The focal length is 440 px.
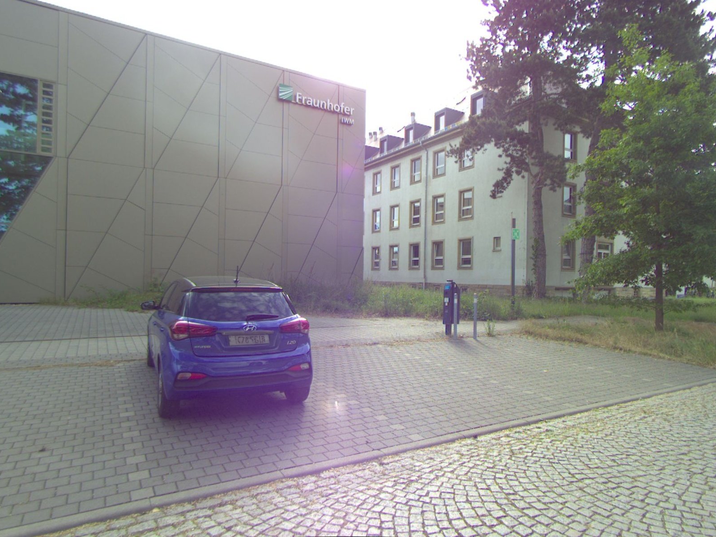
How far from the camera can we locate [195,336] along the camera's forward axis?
14.7 ft

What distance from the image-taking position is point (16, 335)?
8711 mm

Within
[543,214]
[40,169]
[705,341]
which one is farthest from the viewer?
[543,214]

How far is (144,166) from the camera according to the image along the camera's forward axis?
650 inches

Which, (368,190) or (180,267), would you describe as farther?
(368,190)

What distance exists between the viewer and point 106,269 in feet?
52.0

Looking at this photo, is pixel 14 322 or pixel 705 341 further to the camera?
pixel 14 322

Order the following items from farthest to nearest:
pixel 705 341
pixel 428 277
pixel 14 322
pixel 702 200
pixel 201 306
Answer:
pixel 428 277, pixel 702 200, pixel 14 322, pixel 705 341, pixel 201 306

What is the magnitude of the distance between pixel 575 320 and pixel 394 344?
24.0 ft

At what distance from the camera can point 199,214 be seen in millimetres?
17544

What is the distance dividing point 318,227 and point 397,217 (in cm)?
1955

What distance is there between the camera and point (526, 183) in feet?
90.5

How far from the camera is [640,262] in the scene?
11155 mm

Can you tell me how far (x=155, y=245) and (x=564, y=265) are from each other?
82.3 feet

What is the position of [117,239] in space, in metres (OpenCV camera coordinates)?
(-8.81, -1.02, 16.05)

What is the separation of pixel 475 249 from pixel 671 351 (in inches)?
854

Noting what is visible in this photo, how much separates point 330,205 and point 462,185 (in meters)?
14.9

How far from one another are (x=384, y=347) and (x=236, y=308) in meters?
4.83

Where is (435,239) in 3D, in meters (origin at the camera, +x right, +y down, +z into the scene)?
(6.09, -2.20, 34.79)

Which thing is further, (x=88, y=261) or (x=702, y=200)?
(x=88, y=261)

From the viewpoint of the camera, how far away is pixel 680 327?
1185 centimetres

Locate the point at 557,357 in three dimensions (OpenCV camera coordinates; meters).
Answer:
(3.92, 1.68, 8.70)

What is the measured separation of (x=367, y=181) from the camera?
4332cm
